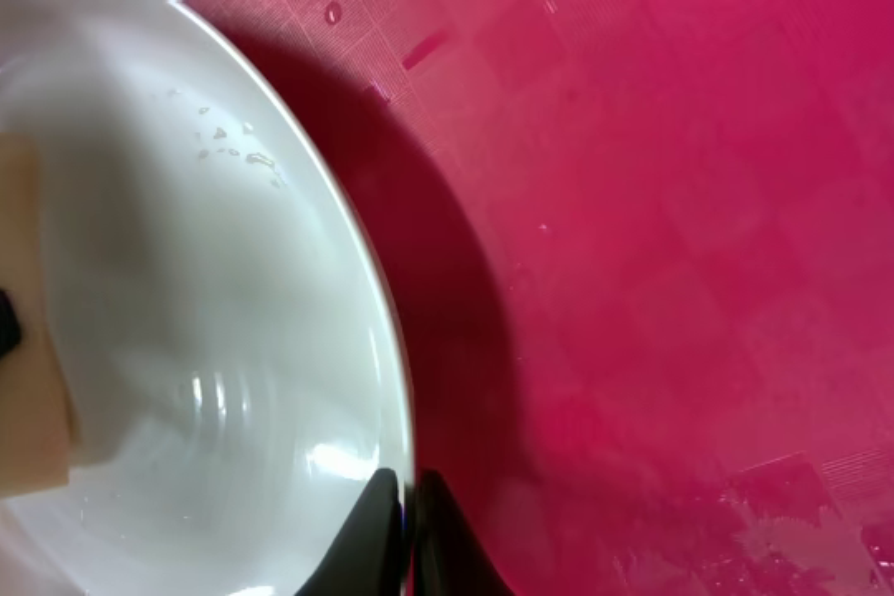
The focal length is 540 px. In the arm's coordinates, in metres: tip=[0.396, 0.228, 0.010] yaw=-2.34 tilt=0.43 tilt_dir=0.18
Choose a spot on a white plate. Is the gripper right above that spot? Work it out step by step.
White plate: pixel (224, 336)
Where the gripper would land: (431, 455)
Gap right in the image ≈ -0.049 m
Gap up in the image ≈ 0.021 m
Image right, in the arm's axes = (cos(yaw), sin(yaw)) = (cos(-2.34), sin(-2.34)) = (-0.696, -0.718)
Image up, in the arm's axes = (-sin(yaw), cos(yaw)) = (0.718, -0.696)
Move = gap right * image right + gap up * image up = -0.049 * (-0.696, -0.718) + 0.021 * (0.718, -0.696) = (0.049, 0.021) m
Target = tip + move = (0.396, 0.228) + (0.049, 0.021) = (0.445, 0.249) m
Length of the move = sqrt(0.049^2 + 0.021^2) = 0.053 m
Lined up (within 0.02 m)? 0.053 >= 0.02, so no
